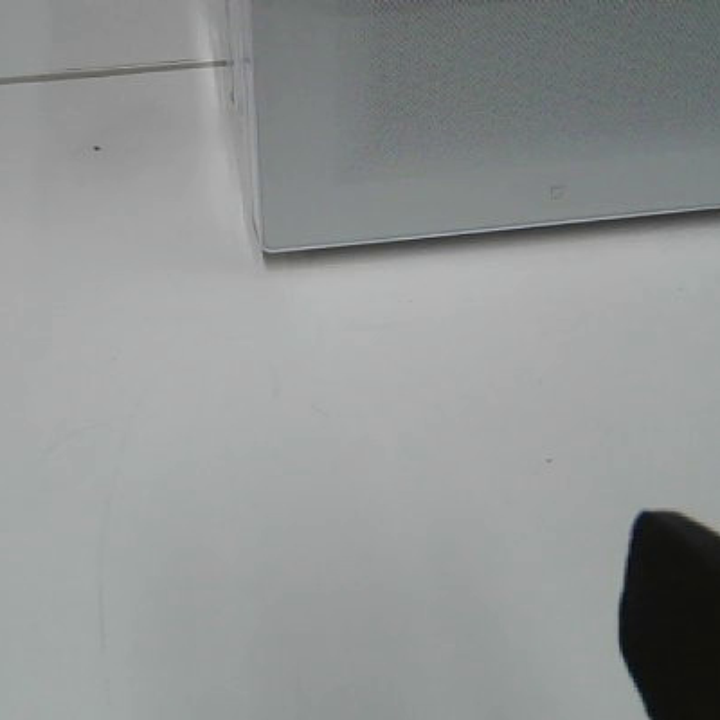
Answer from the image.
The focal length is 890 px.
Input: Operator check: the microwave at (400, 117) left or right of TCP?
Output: Right
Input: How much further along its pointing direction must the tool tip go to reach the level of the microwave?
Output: ~388 mm
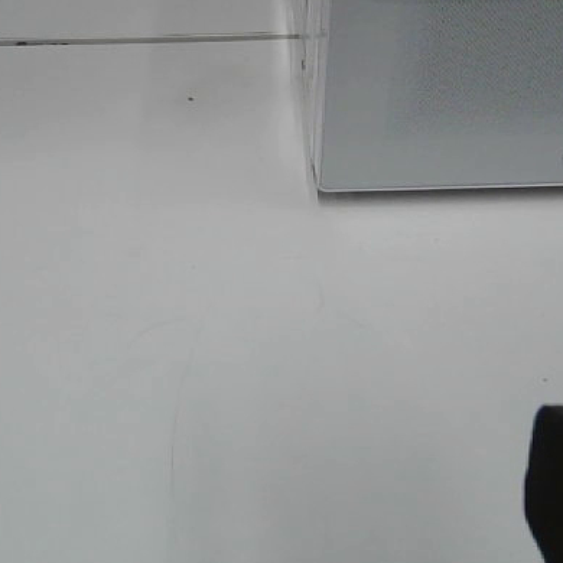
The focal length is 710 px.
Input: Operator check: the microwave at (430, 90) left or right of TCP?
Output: Right
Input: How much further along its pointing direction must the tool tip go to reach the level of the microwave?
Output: ~377 mm
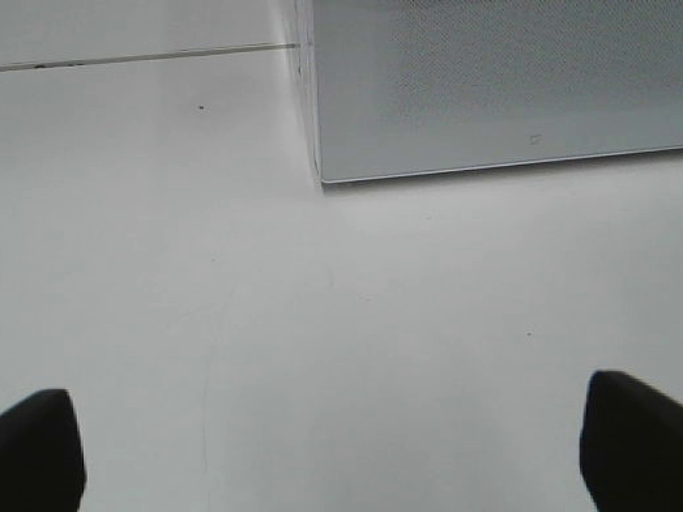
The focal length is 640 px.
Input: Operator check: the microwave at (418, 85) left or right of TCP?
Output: Right
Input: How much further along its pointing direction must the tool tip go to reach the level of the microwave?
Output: ~388 mm
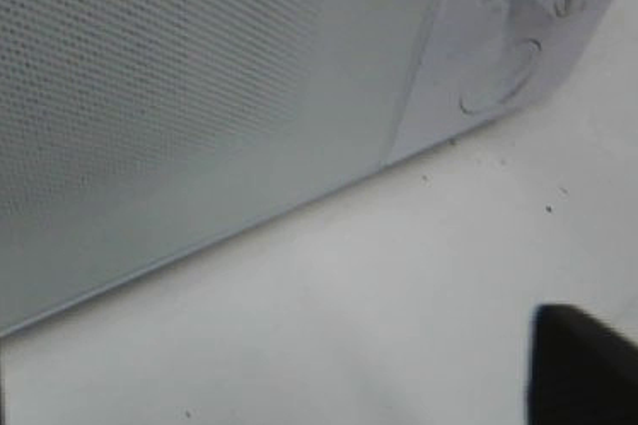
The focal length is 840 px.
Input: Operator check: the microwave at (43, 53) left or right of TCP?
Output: Left
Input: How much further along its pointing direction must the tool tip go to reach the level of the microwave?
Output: ~86 mm
